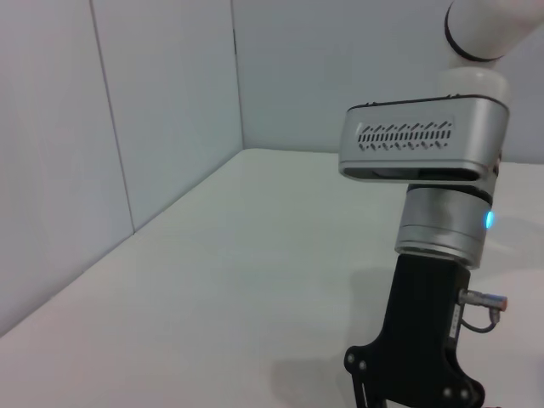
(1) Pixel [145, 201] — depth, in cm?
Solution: I'd estimate 73 cm.
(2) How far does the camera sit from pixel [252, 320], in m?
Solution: 0.52 m from the camera.
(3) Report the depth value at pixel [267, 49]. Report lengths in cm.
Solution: It's about 92 cm away.
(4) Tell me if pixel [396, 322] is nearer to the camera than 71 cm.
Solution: Yes.
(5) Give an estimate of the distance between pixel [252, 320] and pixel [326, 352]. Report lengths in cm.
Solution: About 9 cm, straight-line.
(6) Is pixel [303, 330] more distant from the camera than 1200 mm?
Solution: No.
